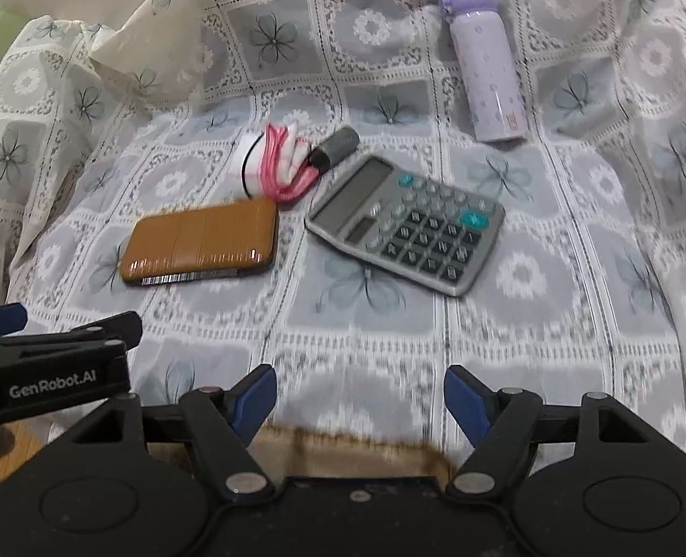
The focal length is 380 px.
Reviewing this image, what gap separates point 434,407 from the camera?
228mm

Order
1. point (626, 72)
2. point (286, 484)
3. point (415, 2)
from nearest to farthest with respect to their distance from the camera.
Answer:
point (286, 484) < point (626, 72) < point (415, 2)

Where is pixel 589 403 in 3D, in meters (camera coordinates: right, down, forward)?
(0.059, 0.031, 0.077)

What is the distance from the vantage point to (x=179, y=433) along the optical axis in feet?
0.269

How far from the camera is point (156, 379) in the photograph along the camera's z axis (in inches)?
10.32

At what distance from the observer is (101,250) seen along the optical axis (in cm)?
36.0

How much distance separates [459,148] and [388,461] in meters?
0.327

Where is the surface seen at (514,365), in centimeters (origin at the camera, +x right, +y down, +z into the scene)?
(11.0, 5.7, 23.0)

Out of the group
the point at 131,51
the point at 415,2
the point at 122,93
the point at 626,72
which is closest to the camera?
the point at 626,72

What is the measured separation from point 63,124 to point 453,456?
577 millimetres

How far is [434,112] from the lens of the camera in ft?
1.452

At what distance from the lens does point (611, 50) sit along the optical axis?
0.312 meters

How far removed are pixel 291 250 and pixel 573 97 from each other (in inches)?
14.60

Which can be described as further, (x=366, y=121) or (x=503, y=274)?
(x=366, y=121)

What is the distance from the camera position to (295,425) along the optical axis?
0.235m

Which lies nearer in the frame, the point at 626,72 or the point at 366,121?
the point at 626,72

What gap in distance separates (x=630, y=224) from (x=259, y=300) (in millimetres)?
350

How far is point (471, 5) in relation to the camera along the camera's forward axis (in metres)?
0.328

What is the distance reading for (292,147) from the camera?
13.84 inches

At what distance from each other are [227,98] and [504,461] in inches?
22.43

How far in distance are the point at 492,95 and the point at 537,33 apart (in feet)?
0.337

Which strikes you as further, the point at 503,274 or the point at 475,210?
the point at 475,210

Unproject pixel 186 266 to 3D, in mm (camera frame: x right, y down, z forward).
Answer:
(-133, -10, 313)
